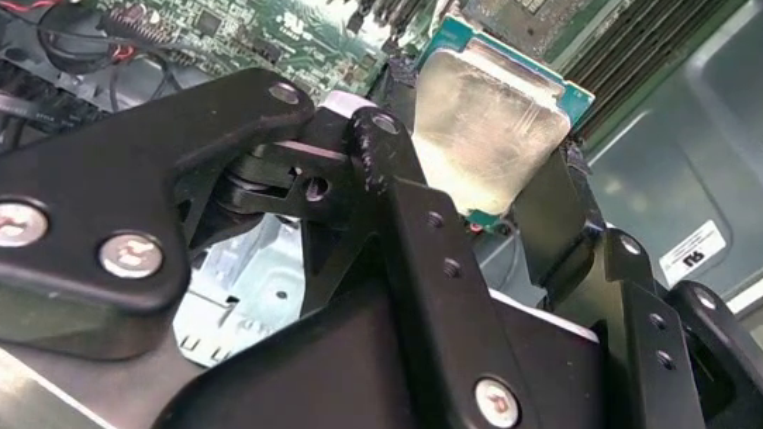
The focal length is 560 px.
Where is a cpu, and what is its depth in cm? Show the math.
Position in the image: (494, 127)
Endpoints: (416, 88), (543, 164)
Apparent size = √((543 - 416)² + (164 - 88)²) = 148 px
Actual size ≈ 4.0 cm
Distance from the camera = focal length × actual size / apparent size = 560 × 4.0 / 148 = 15.1 cm
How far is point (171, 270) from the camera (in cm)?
6.2
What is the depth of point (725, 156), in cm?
24.8
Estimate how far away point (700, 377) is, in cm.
10.3
